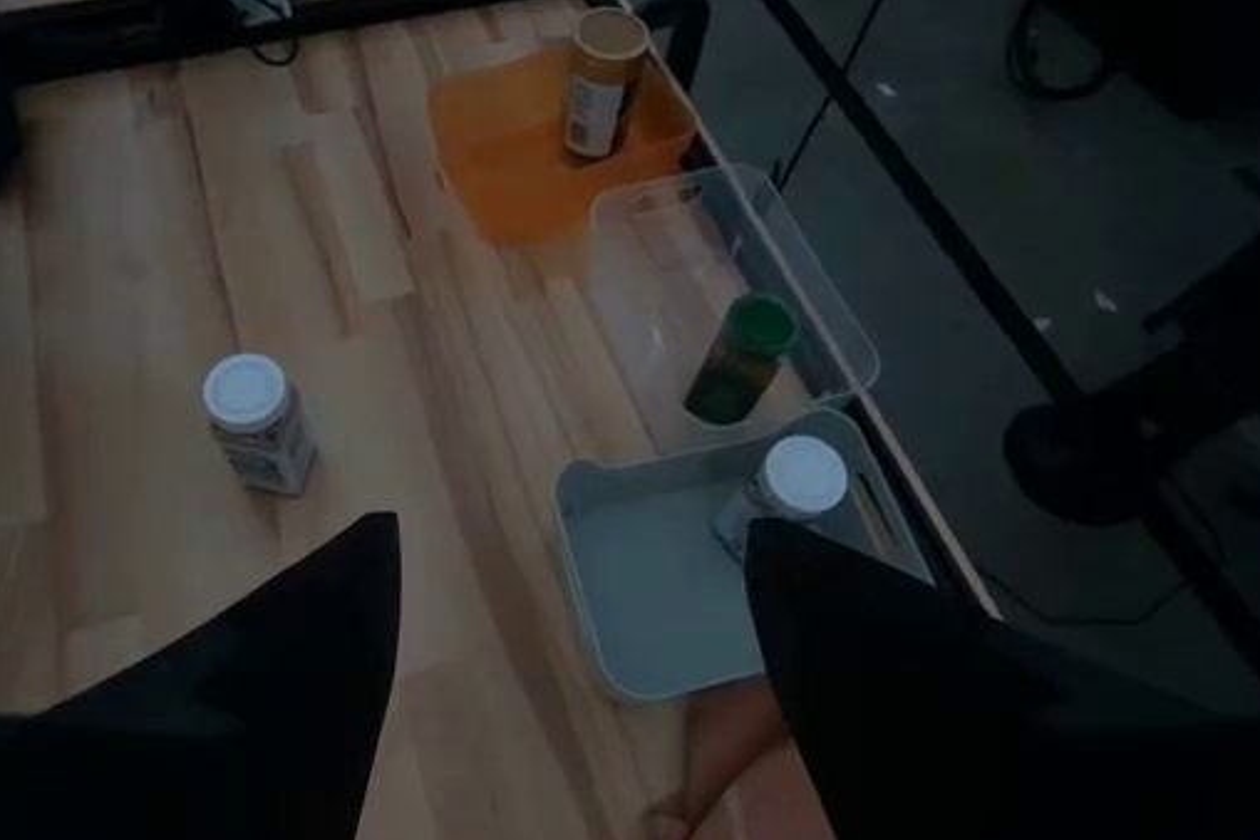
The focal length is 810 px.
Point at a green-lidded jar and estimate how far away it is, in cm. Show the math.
Pixel: (755, 340)
Opposite edges: (713, 346), (772, 376)
Span in the image = sqrt((772 - 713)**2 + (376 - 346)**2) = 66 px
Actual span ~ 4.1 cm
Distance from the camera = focal length * actual span / span in the image = 810 * 4.1 / 66 = 50.3 cm
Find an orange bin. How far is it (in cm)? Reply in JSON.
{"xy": [529, 194], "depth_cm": 65.5}
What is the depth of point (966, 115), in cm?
194.0
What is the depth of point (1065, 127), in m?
1.940
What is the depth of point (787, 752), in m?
0.446
